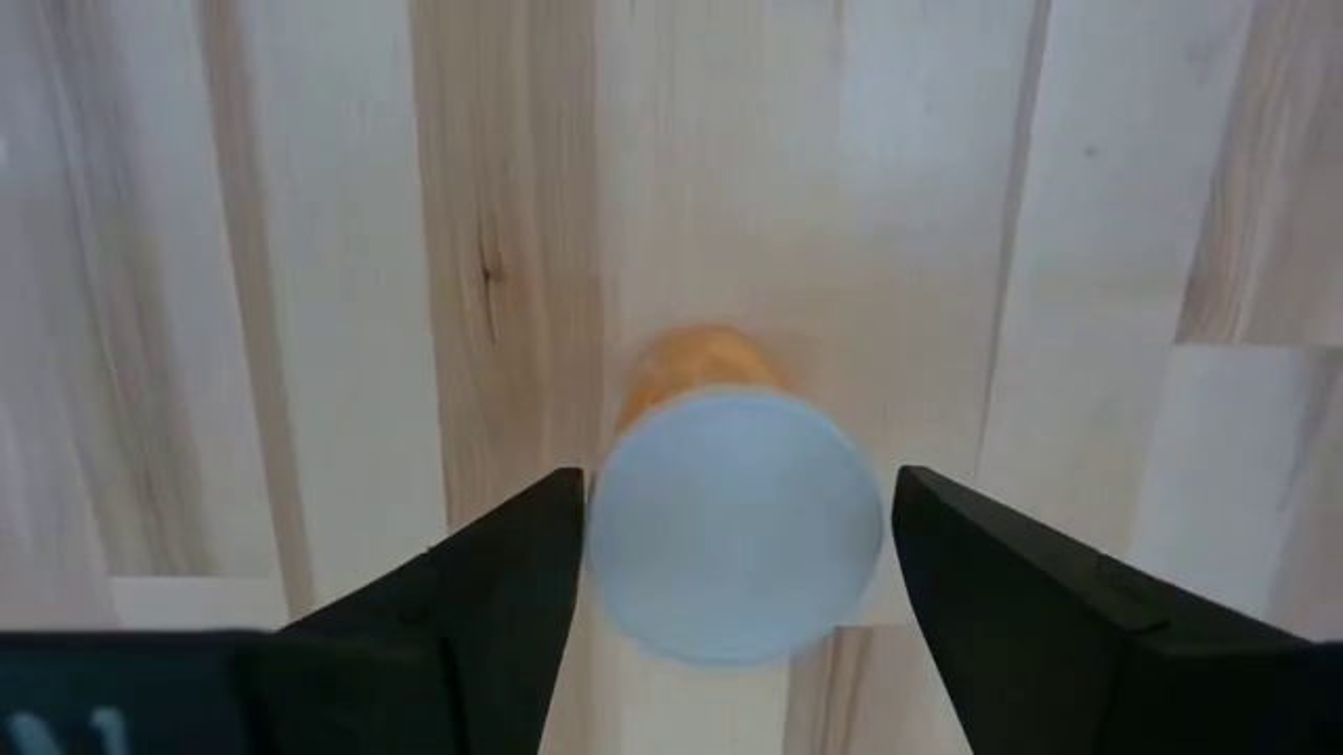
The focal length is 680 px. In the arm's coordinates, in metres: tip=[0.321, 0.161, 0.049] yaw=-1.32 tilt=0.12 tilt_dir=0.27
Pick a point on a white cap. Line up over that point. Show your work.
White cap: pixel (735, 516)
Going straight down, the gripper lands at: (743, 497)
Offset right in the picture ≈ -0.002 m
Offset up in the picture ≈ 0.000 m
Picture right, in the arm's axes = (cos(yaw), sin(yaw)) = (cos(-1.32), sin(-1.32)) = (0.248, -0.969)
Picture up, in the arm's axes = (-sin(yaw), cos(yaw)) = (0.969, 0.248)
Move = offset right × picture right + offset up × picture up = -0.002 × (0.248, -0.969) + 0.000 × (0.969, 0.248) = (0.000, 0.002) m
Target = tip + move = (0.321, 0.161) + (0.000, 0.002) = (0.321, 0.163) m
Length of the move = √(0.000² + 0.002²) = 0.002 m
Lined up already (within 0.02 m)? 0.002 < 0.02, so yes
